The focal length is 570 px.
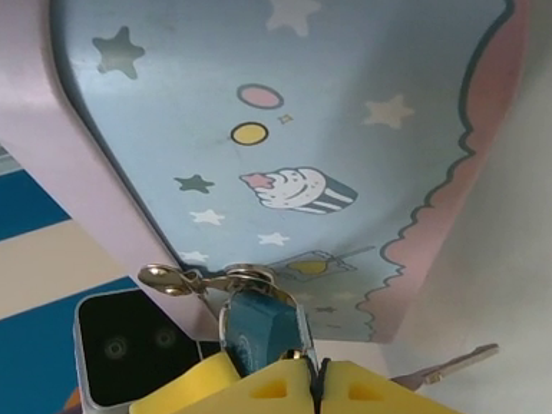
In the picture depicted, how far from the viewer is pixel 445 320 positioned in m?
0.283

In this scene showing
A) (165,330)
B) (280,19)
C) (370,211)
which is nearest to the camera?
(280,19)

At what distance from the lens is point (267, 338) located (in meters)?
0.119

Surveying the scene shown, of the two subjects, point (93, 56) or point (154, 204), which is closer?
point (93, 56)

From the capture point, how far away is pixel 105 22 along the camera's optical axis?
0.073 meters

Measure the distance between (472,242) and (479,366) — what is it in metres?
0.069

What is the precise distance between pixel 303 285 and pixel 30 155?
0.235ft

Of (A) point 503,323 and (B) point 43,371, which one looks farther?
(B) point 43,371

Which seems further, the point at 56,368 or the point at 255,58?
the point at 56,368

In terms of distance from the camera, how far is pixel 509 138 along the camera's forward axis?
0.188 m

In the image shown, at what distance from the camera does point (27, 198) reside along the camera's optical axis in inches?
33.02

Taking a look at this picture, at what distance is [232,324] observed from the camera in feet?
0.431

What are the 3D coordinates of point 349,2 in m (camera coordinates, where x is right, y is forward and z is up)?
(0.009, 0.070, 0.026)

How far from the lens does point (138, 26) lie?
0.072 metres

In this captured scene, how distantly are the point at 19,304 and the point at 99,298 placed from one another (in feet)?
2.106

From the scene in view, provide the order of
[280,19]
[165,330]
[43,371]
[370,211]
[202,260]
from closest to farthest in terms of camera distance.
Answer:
[280,19]
[370,211]
[202,260]
[165,330]
[43,371]

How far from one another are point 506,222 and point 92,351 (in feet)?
0.520

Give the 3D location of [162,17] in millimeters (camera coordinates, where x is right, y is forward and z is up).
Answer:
(-14, 71, 24)

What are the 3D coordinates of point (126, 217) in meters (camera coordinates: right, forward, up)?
(-0.028, 0.110, -0.002)

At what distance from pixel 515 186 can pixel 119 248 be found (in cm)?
13.7

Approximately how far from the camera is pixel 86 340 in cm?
20.9

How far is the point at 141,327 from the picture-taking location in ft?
0.713
